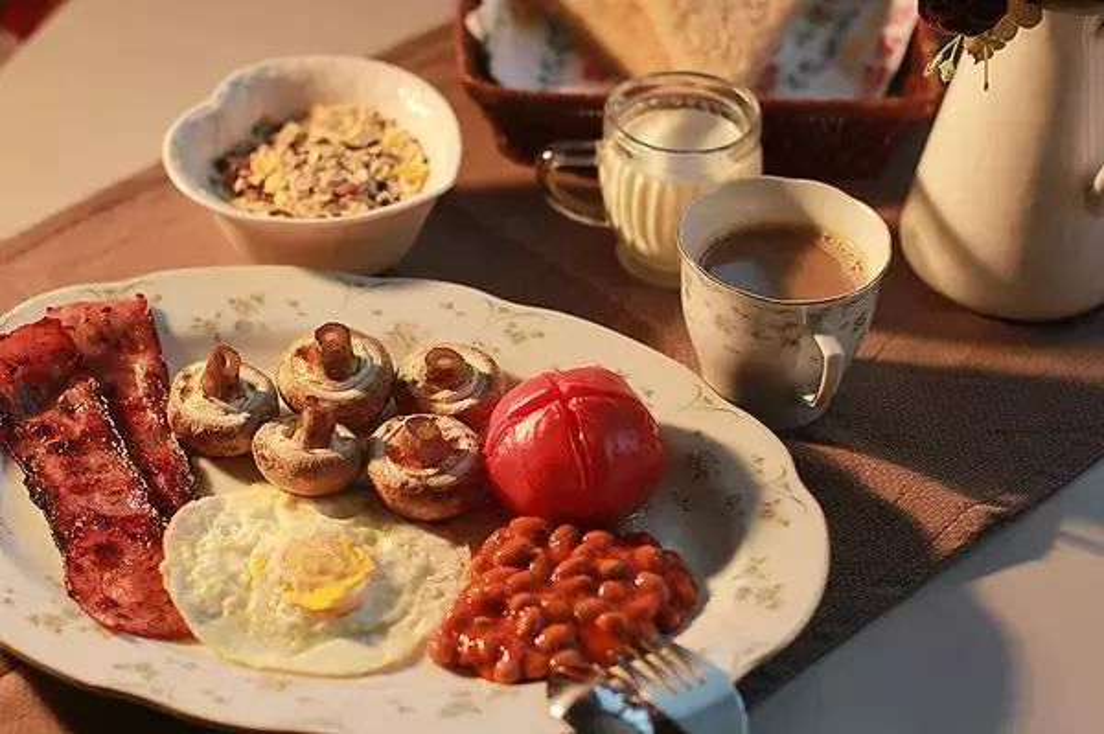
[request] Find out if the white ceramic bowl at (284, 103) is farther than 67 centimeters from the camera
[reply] yep
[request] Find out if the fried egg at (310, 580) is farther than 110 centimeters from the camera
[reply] nope
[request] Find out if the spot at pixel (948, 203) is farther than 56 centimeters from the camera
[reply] yep
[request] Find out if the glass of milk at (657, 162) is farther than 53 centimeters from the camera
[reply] yep
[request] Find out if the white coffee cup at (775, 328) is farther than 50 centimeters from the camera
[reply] yep
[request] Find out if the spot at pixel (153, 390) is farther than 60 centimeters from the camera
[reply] yep
